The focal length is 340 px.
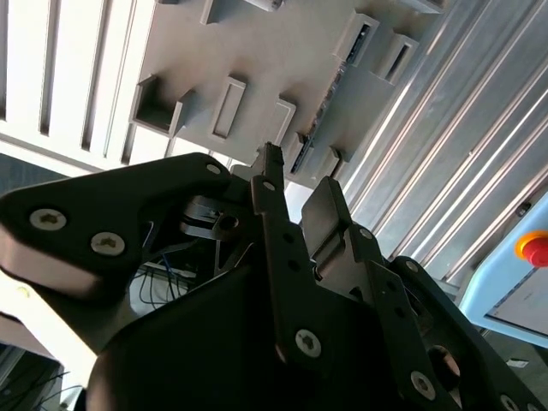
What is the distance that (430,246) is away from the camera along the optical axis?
395 millimetres

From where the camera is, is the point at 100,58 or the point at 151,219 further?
the point at 100,58

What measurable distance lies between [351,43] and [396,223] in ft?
0.67

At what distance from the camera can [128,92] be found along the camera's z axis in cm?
31.0

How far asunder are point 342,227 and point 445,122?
0.25 m

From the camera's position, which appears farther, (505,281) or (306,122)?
(505,281)

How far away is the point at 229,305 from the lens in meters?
0.07

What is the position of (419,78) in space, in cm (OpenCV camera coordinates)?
(13.0, -11.1, 30.0)

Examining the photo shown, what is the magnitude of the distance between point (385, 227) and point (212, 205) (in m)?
0.31

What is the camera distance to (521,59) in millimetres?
291

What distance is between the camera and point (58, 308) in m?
0.07

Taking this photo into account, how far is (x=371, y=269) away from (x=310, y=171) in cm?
24.4

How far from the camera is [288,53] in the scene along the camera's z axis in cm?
28.5

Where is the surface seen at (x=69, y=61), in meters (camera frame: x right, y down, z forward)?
(-0.179, -0.125, 0.296)

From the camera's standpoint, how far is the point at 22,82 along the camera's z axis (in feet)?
1.00

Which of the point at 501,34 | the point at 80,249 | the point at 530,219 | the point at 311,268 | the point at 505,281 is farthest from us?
the point at 505,281

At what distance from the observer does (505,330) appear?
41.1 centimetres

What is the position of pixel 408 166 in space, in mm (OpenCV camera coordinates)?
(137, -37, 344)

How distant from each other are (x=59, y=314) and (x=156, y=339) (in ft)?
0.07

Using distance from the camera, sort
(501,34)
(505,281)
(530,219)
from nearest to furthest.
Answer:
(501,34) → (530,219) → (505,281)

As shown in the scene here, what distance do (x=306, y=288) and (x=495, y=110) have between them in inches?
12.77

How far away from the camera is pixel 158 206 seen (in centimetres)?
9.2

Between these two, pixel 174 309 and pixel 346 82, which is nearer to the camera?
pixel 174 309
